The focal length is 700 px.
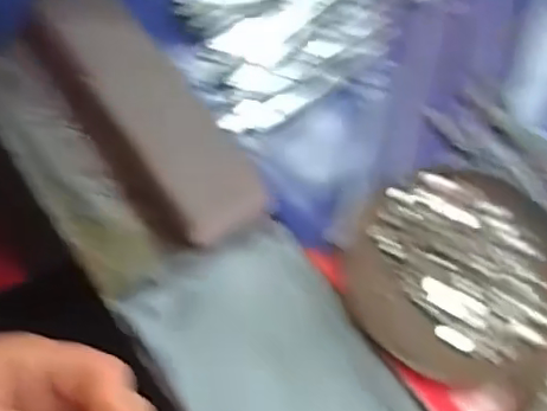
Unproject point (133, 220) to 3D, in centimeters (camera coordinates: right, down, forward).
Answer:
(-7.9, 0.9, 39.2)

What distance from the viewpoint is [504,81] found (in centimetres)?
43.4

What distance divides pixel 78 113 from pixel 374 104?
180 mm

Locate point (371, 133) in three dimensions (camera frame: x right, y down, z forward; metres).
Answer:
(0.058, -0.043, 0.423)

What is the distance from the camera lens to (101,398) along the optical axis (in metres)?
0.260

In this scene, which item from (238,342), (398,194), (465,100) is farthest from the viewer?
(465,100)

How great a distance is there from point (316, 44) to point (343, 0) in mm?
39

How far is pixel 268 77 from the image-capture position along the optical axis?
0.429 metres

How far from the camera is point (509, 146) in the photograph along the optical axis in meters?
0.420

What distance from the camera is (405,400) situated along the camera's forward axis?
1.132 feet

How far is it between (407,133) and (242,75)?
0.106 metres

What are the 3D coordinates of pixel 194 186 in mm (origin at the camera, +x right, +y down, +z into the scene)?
(-43, -10, 382)

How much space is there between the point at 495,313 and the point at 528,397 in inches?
1.66

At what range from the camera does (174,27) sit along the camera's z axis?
1.444 ft

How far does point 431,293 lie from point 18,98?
269 mm

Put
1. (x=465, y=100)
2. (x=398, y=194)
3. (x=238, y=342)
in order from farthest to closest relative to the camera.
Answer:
(x=465, y=100) > (x=398, y=194) > (x=238, y=342)

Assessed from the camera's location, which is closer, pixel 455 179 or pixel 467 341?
pixel 467 341

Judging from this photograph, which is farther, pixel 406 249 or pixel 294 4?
pixel 294 4

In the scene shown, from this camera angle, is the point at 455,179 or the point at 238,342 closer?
the point at 238,342

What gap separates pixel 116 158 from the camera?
15.55 inches

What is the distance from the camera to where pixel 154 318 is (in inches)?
14.09

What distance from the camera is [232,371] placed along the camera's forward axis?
13.68 inches

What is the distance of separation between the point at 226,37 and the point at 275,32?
31 millimetres
